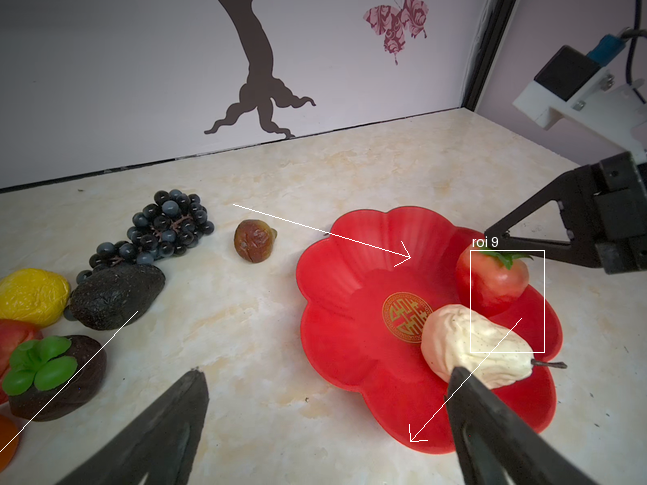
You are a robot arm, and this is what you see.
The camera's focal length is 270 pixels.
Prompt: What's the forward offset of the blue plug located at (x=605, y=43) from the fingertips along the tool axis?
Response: Approx. 6.5 inches

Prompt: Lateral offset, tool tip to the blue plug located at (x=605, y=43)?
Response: Right: 7.9 inches

